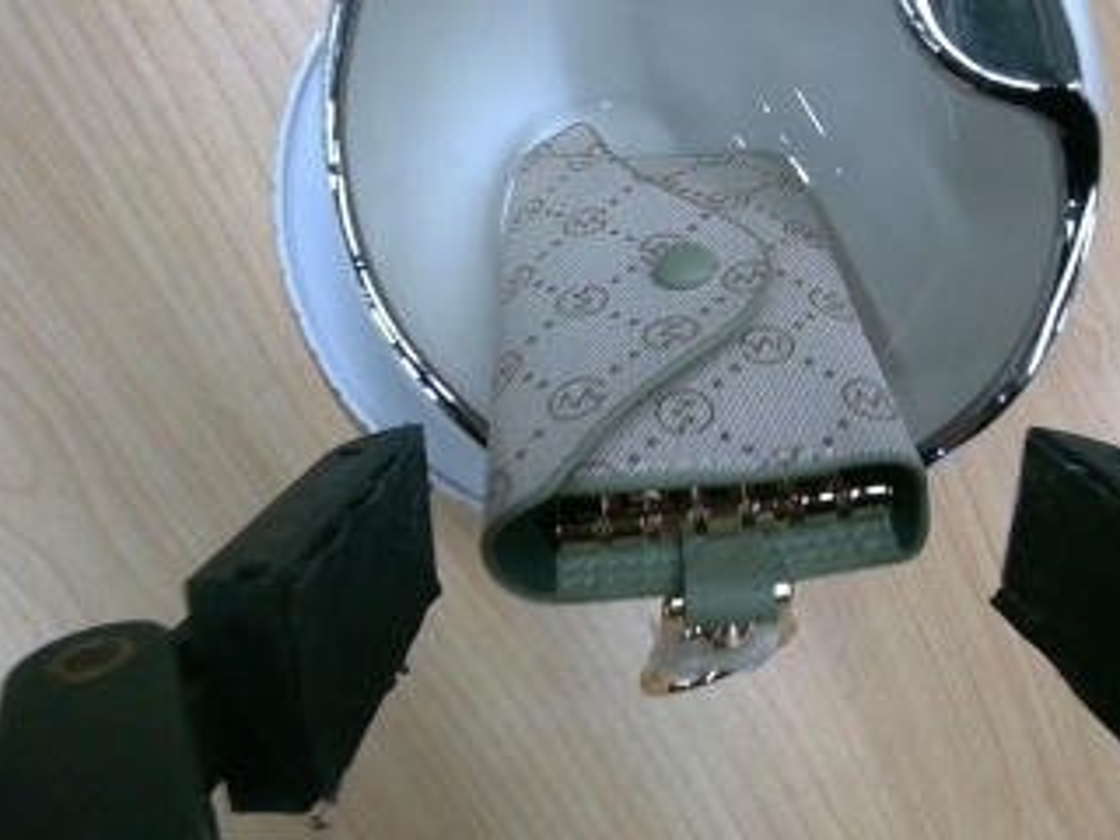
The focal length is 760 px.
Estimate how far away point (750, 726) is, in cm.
21.8
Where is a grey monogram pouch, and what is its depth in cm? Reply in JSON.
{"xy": [708, 467], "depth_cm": 10.3}
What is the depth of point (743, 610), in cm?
10.5
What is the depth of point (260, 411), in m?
0.186
